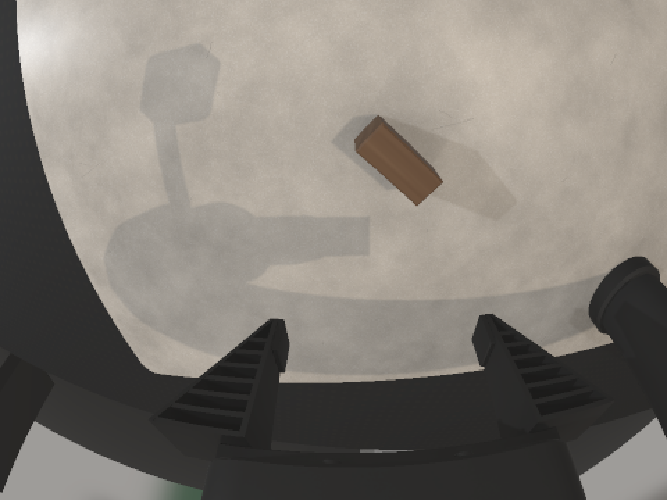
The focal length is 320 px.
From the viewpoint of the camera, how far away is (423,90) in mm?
163

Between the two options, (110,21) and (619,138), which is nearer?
(110,21)

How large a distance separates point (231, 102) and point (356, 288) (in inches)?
6.16

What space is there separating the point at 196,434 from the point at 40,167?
27.6 cm

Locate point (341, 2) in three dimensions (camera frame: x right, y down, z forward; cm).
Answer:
(0.1, -13.4, 13.9)

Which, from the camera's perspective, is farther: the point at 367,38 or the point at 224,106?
the point at 224,106

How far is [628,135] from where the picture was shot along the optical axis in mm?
156

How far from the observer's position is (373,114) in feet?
0.568

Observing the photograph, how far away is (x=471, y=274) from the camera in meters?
0.230

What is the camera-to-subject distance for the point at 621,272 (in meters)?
0.210

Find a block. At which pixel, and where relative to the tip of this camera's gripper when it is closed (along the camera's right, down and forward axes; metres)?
[396,160], offset (0.012, -0.078, 0.034)

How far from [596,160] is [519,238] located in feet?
0.284

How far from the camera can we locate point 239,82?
6.53 inches

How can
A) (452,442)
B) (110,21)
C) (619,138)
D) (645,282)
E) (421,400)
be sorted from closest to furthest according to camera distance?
1. (110,21)
2. (619,138)
3. (645,282)
4. (421,400)
5. (452,442)

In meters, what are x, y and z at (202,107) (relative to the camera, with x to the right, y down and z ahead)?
(-0.082, -0.086, 0.174)

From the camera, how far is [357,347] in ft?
0.912

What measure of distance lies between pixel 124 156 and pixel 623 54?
1.173 feet

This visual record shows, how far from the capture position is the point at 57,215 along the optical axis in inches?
8.65
